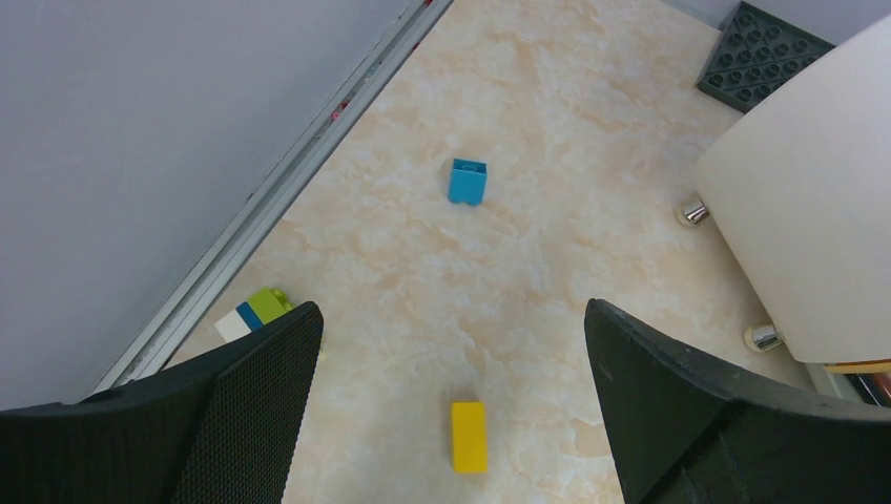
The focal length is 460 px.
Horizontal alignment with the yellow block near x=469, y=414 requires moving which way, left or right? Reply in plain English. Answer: Right, I think.
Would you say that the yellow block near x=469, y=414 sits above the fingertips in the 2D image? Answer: Nope.
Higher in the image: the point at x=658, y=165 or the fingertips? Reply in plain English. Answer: In the image, the point at x=658, y=165 appears higher than the fingertips.
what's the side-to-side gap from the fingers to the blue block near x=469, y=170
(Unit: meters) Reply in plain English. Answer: It's 0.014 m right.
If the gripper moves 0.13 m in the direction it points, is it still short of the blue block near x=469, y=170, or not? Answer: yep
